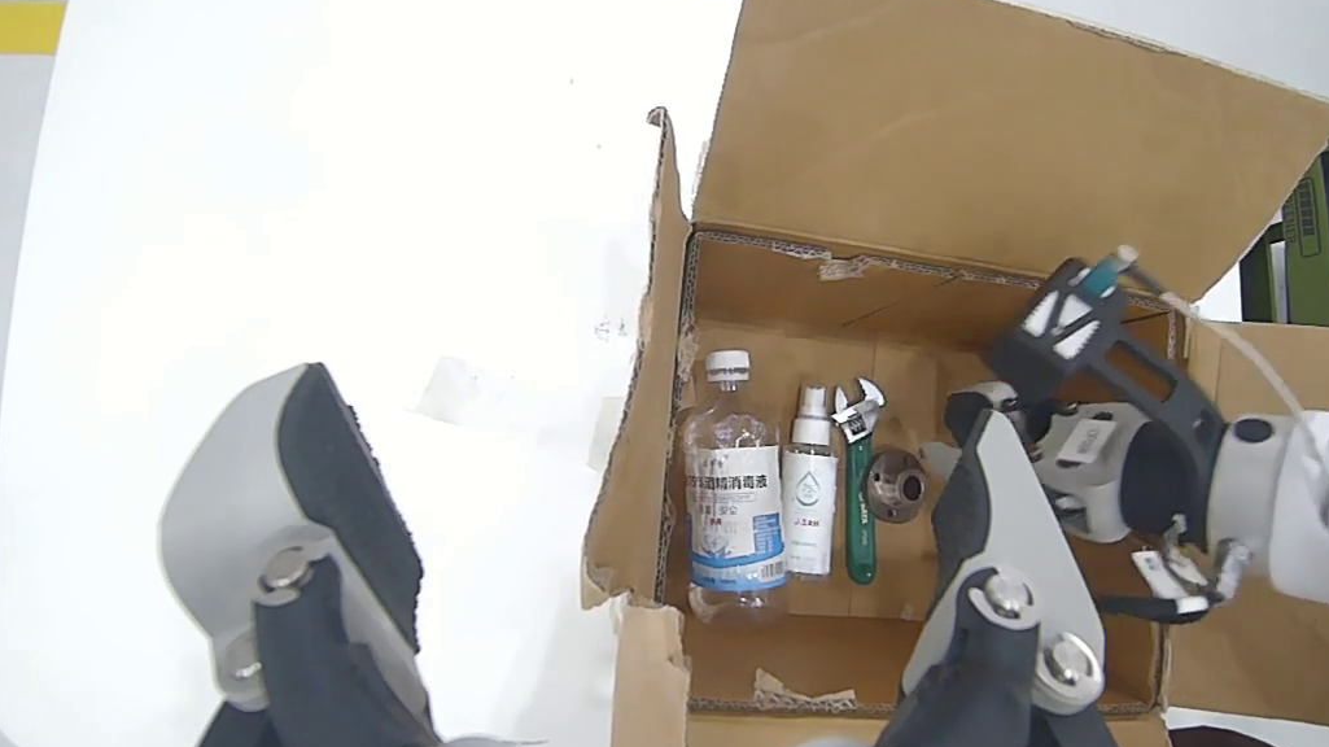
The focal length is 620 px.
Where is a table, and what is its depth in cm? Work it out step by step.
Location: (306, 151)
Endpoints: (9, 326), (605, 402)
Size in the image = sqrt((605 - 9)^2 + (402 - 326)^2) = 601 px
Physical size: about 41.2 cm
Distance = focal length * physical size / size in the image = 620 * 41.2 / 601 = 42.5 cm
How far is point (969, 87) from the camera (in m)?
0.260
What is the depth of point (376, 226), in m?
0.438
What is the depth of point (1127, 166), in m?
0.287
